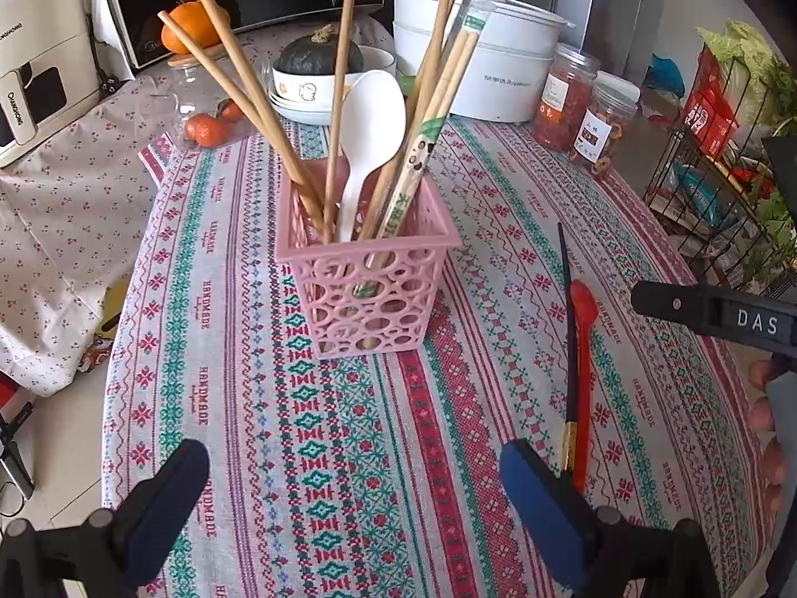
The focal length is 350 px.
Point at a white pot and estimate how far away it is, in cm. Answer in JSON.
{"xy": [501, 87], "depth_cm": 29.8}
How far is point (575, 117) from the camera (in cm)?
28.6
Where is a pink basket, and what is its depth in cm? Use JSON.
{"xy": [347, 324], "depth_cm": 18.8}
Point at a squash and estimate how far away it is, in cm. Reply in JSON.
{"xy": [310, 54], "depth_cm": 28.0}
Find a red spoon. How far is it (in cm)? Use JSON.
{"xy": [586, 306], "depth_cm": 22.1}
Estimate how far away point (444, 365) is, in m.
0.215
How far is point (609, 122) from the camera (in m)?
0.245
